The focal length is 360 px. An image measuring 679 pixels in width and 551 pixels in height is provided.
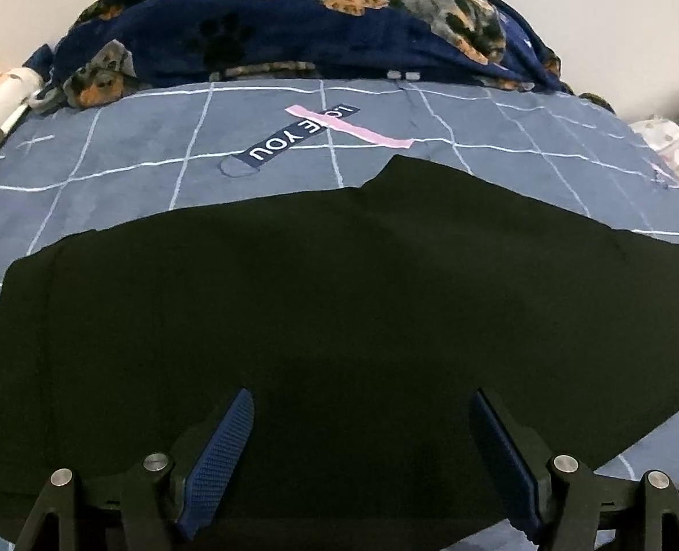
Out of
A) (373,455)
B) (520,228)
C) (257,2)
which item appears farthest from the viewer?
(257,2)

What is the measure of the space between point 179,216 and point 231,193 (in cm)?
7.1

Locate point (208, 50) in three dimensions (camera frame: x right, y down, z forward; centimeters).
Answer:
(-15.0, -25.5, 32.1)

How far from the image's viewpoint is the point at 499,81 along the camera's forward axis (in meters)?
0.443

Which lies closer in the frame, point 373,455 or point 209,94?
point 373,455

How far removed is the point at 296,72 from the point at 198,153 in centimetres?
17.7

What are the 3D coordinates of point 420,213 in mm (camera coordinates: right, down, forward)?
(50, -39, 214)

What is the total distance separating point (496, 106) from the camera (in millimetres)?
396

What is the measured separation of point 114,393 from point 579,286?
0.270m

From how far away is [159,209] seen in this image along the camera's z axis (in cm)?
22.6

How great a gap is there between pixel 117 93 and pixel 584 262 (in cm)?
49.9

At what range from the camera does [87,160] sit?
256mm

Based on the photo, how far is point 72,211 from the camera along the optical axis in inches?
8.60

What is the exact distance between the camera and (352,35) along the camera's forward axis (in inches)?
13.42

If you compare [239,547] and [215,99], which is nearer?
[239,547]

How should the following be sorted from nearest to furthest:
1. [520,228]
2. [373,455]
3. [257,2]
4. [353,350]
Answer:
[373,455] → [353,350] → [520,228] → [257,2]

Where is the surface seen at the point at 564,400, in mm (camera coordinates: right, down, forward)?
(117, 64, 149)

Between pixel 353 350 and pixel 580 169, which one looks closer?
pixel 353 350

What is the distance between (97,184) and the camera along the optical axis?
0.783 ft

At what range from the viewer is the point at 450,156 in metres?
0.297

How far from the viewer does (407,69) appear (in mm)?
391

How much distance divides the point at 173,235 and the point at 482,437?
0.165 metres

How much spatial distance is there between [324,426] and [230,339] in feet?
0.178
